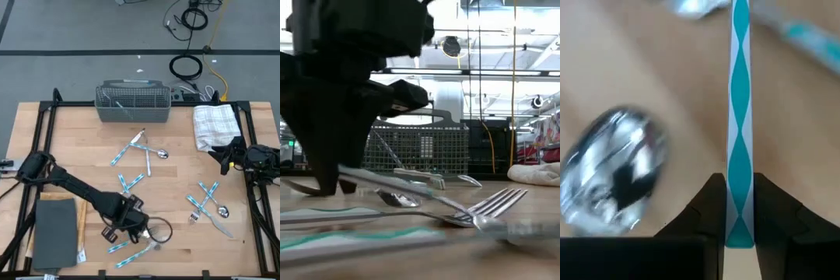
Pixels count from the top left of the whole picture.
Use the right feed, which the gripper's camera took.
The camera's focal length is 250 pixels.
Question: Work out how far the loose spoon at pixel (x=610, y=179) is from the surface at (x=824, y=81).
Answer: approximately 9.8 centimetres

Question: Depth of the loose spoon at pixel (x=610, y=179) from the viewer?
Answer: approximately 10.4 centimetres

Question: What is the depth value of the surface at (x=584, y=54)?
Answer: approximately 11.2 centimetres

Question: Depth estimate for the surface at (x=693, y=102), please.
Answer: approximately 11.1 centimetres

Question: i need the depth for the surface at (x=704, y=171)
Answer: approximately 11.7 centimetres

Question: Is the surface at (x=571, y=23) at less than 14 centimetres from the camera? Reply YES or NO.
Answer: YES

